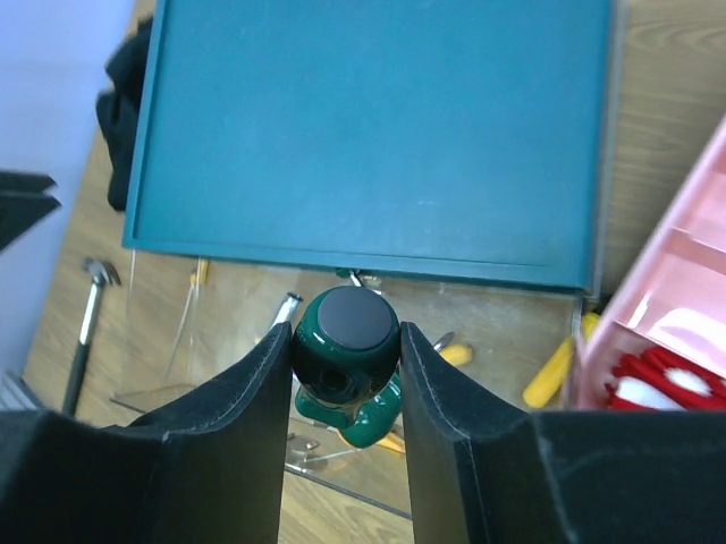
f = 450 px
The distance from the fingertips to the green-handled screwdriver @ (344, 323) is 17mm.
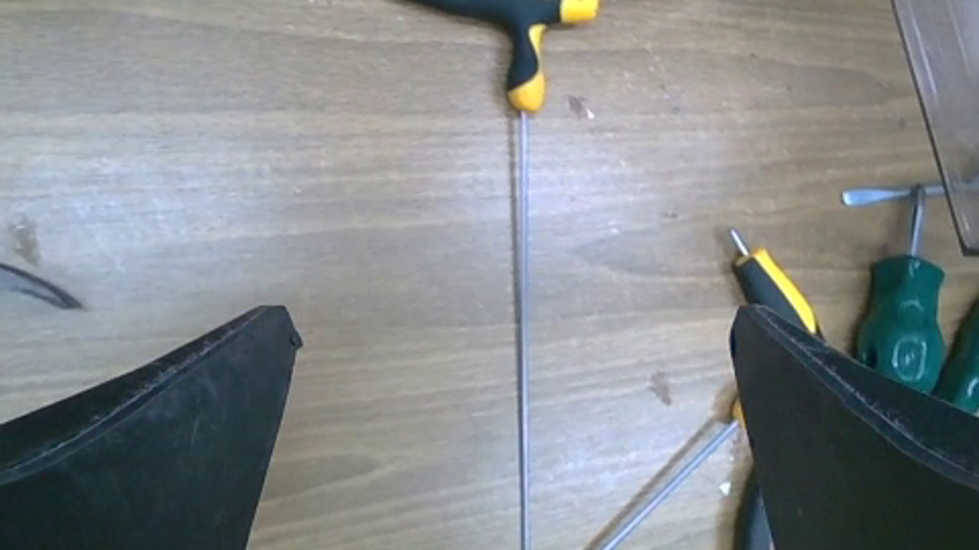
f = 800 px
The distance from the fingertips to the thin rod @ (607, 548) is 186mm.
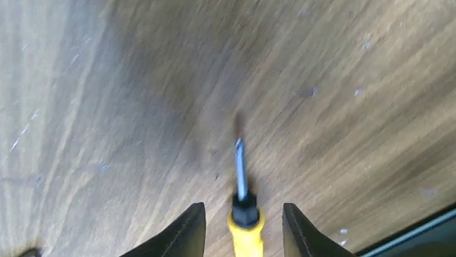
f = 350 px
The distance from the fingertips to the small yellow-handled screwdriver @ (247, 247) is 54mm.
